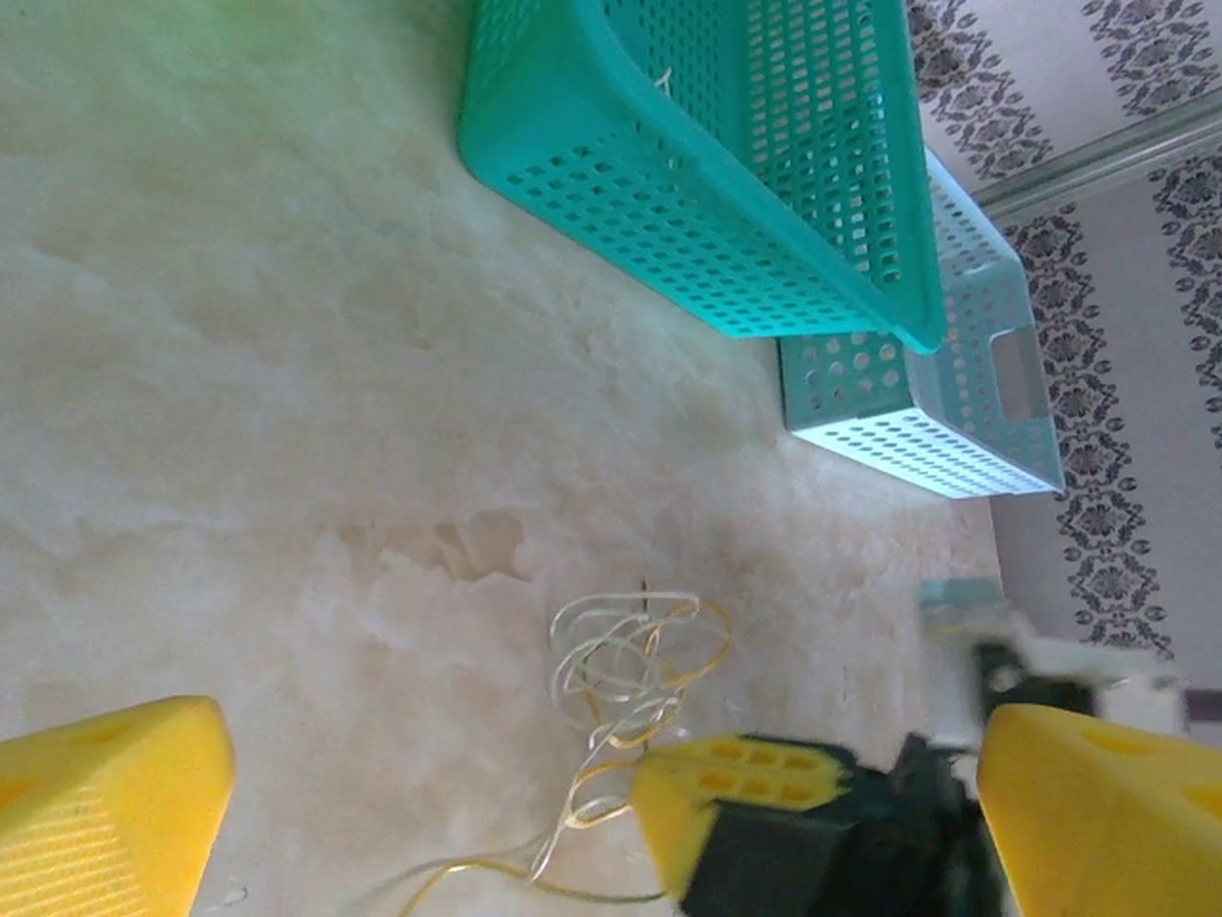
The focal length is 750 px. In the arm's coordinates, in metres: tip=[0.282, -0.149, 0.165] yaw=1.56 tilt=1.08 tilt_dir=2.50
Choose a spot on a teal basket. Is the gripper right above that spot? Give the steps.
Teal basket: at (770, 220)
Where the gripper would land: (170, 729)
Error right in the picture ~ 0.127 m
Error up in the picture ~ 0.169 m
Picture right, in the arm's axes = (cos(yaw), sin(yaw)) = (cos(1.56), sin(1.56)) = (0.011, 1.000)
Picture up, in the arm's axes = (-sin(yaw), cos(yaw)) = (-1.000, 0.011)
Move = error right * picture right + error up * picture up = 0.127 * (0.011, 1.000) + 0.169 * (-1.000, 0.011) = (-0.168, 0.129) m
New position = tip + move = (0.282, -0.149) + (-0.168, 0.129) = (0.114, -0.020) m
Length of the move = sqrt((-0.168)**2 + 0.129**2) = 0.212 m
Lined up (within 0.02 m)? 0.212 >= 0.02, so no
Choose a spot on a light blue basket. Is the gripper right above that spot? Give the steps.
Light blue basket: at (923, 428)
Where the gripper would land: (170, 729)
Error right in the picture ~ 0.336 m
Error up in the picture ~ 0.161 m
Picture right, in the arm's axes = (cos(yaw), sin(yaw)) = (cos(1.56), sin(1.56)) = (0.011, 1.000)
Picture up, in the arm's axes = (-sin(yaw), cos(yaw)) = (-1.000, 0.011)
Move = error right * picture right + error up * picture up = 0.336 * (0.011, 1.000) + 0.161 * (-1.000, 0.011) = (-0.157, 0.338) m
New position = tip + move = (0.282, -0.149) + (-0.157, 0.338) = (0.125, 0.189) m
Length of the move = sqrt((-0.157)**2 + 0.338**2) = 0.373 m
Lined up (within 0.02 m)? 0.373 >= 0.02, so no
